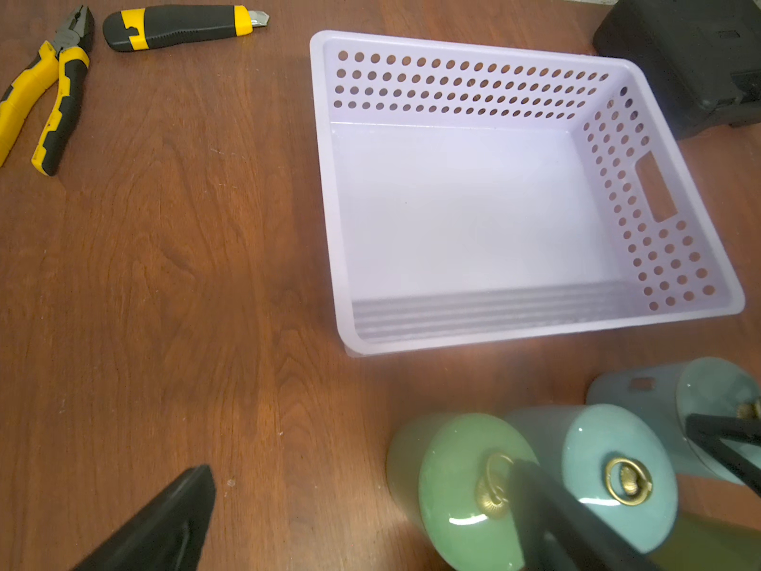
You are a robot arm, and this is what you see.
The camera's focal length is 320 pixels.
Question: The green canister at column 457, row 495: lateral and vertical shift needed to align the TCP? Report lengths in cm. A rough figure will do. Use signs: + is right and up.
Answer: [5, -8]

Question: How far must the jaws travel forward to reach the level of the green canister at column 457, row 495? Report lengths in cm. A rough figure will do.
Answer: 5

